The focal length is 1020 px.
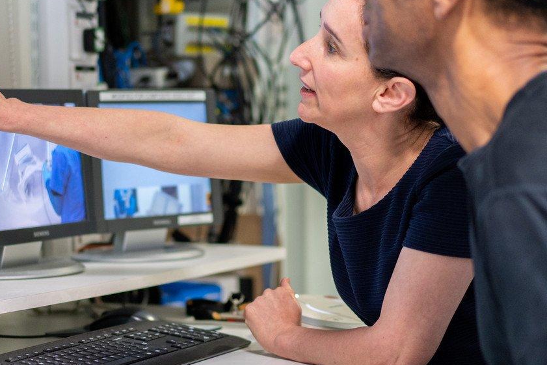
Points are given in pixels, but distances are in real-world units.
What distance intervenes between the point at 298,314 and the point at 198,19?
1583 mm

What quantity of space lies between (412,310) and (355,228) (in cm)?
21

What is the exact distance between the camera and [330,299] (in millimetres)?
2149

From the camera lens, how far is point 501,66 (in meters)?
1.08

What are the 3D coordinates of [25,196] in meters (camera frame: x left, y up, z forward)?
(0.47, -0.03, 1.92)

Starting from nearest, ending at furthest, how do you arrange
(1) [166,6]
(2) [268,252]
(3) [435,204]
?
(3) [435,204], (2) [268,252], (1) [166,6]

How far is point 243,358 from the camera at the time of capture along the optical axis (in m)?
1.61

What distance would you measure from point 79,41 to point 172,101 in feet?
1.05

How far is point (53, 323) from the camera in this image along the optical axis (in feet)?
6.76

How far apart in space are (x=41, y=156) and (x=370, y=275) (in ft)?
2.43

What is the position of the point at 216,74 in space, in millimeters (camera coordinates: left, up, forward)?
(181, 341, 3203)

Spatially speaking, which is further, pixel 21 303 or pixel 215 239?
pixel 215 239

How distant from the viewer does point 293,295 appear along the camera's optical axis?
1687 millimetres

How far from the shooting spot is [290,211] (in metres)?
3.64

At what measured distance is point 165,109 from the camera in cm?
224

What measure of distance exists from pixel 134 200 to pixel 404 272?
34.4 inches

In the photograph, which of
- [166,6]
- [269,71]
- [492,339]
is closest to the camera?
[492,339]

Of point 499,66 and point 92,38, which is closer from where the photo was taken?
point 499,66

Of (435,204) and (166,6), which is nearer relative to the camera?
(435,204)

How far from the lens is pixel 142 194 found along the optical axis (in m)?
2.16

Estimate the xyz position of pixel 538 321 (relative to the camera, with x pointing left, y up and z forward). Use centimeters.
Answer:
(-24, -13, 93)

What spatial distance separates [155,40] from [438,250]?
5.62 feet

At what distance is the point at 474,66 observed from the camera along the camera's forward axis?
1.09 meters
